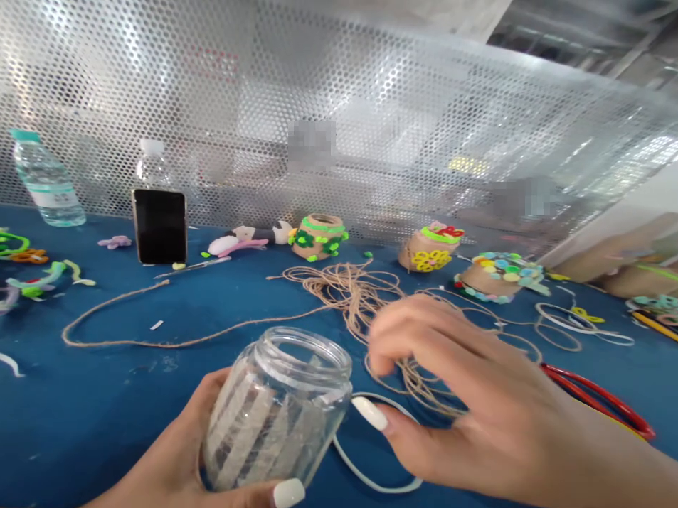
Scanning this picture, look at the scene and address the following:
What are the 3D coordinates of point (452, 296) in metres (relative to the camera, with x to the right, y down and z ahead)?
(0.220, 0.114, 0.529)

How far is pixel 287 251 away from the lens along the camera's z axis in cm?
51.6

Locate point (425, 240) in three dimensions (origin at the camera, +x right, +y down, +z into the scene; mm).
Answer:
(180, -37, 563)

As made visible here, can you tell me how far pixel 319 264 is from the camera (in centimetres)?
51.8

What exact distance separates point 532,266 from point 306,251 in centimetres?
42.0

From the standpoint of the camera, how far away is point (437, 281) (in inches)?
23.50

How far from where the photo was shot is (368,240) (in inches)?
27.70

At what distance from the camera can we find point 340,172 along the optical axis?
1.498 metres

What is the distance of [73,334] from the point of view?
7.24 inches

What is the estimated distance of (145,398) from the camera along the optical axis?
0.545 feet

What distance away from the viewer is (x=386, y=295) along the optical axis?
454 mm

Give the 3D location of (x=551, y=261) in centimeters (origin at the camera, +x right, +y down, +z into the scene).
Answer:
(64.1, 3.2, 89.7)

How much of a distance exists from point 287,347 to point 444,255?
0.462 meters

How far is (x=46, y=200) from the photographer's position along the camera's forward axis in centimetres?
29.6
